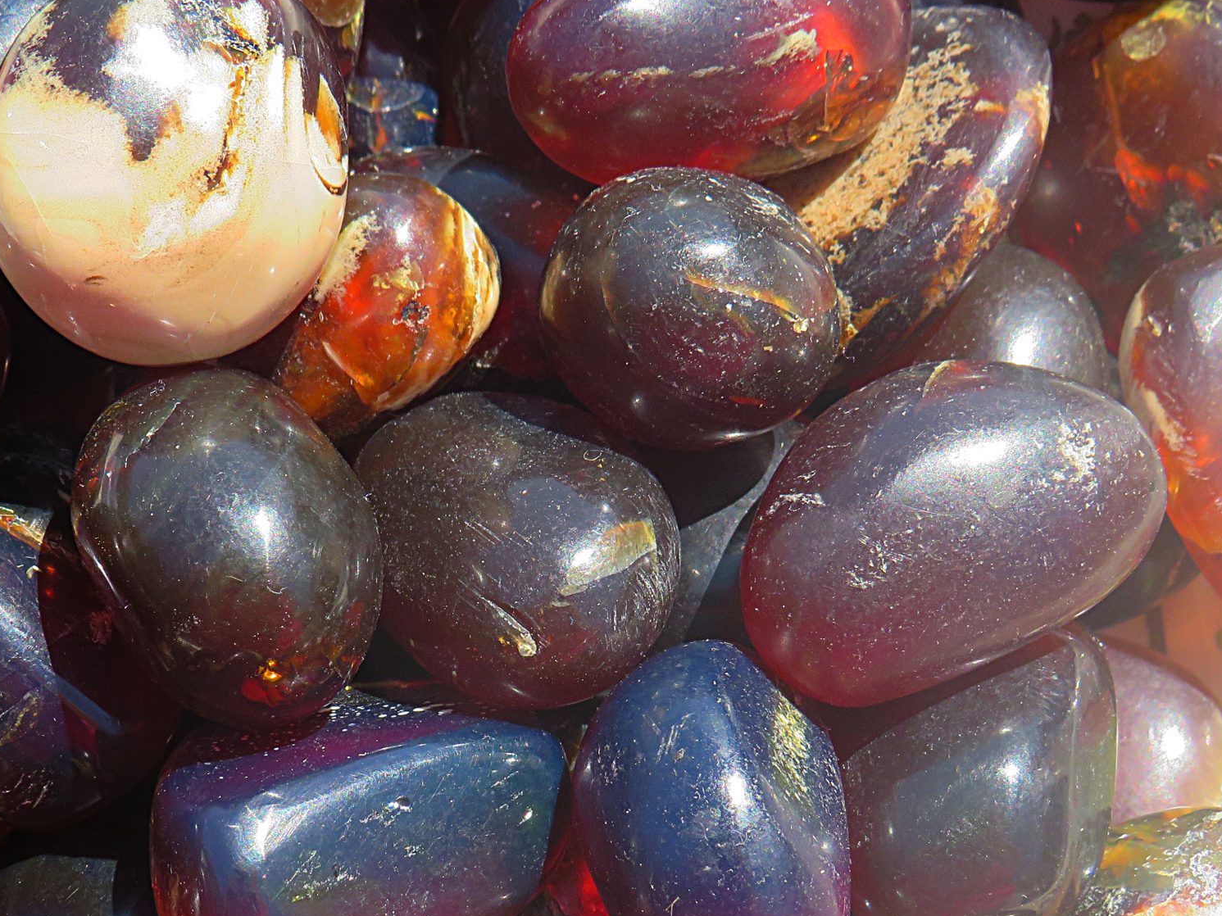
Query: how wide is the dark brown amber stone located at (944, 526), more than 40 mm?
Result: No.
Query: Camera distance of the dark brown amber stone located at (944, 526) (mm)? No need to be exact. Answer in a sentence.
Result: The camera is separated from the dark brown amber stone located at (944, 526) by 134 mm.
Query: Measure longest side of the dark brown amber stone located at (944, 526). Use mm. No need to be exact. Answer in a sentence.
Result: The actual length of the dark brown amber stone located at (944, 526) is close to 31 mm.
